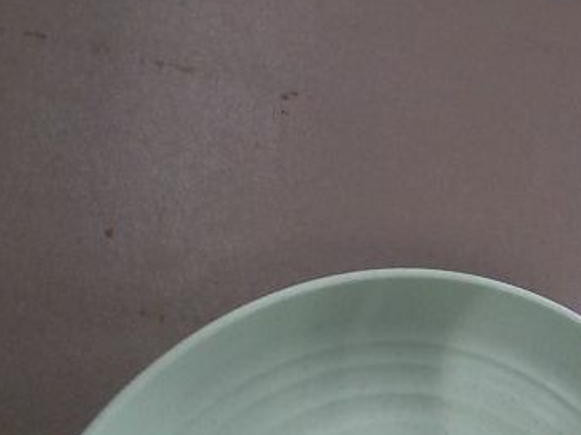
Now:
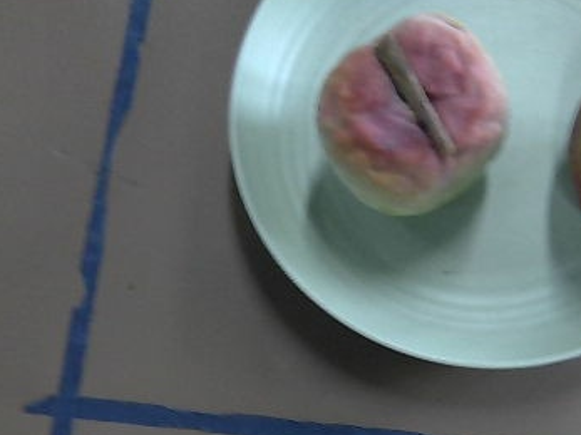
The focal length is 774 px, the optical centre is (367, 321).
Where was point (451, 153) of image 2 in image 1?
out of view
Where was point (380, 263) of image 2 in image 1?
out of view
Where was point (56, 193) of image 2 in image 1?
out of view
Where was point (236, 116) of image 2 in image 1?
out of view
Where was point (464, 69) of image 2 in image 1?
out of view
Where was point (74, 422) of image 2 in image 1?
out of view
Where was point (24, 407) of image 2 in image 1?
out of view
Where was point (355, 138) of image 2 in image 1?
out of view
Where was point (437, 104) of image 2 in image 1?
out of view
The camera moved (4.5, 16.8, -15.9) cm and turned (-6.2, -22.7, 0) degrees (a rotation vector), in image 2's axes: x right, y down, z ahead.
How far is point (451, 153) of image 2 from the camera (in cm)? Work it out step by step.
In image 1: out of view, so can't triangulate
Depth ≈ 29.4 cm
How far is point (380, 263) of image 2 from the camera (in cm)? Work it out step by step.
In image 1: out of view, so can't triangulate
Depth ≈ 34.9 cm
